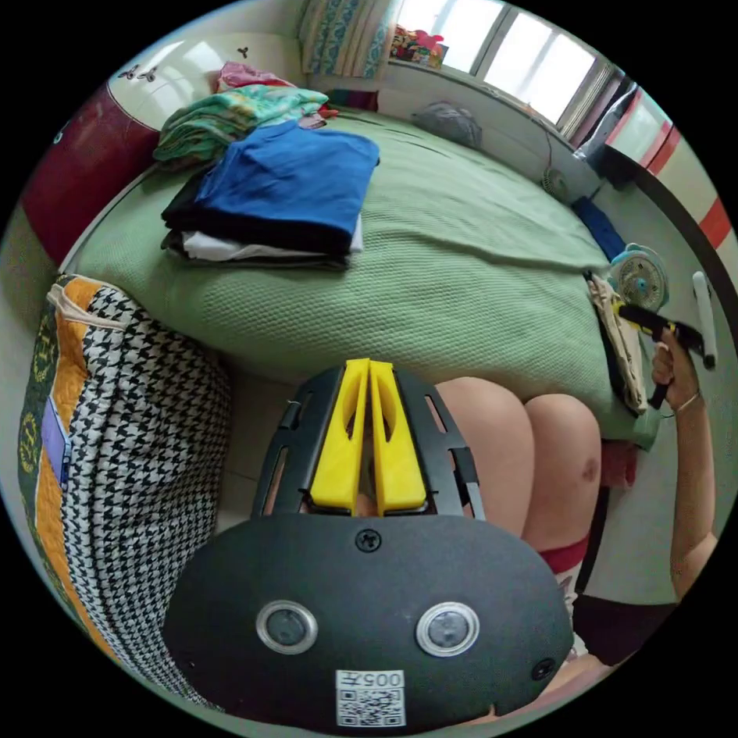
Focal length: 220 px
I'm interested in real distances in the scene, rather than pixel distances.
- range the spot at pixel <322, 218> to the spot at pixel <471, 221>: 36.1cm
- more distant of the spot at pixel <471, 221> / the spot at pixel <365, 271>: the spot at pixel <471, 221>
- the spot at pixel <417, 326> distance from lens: 31.1cm
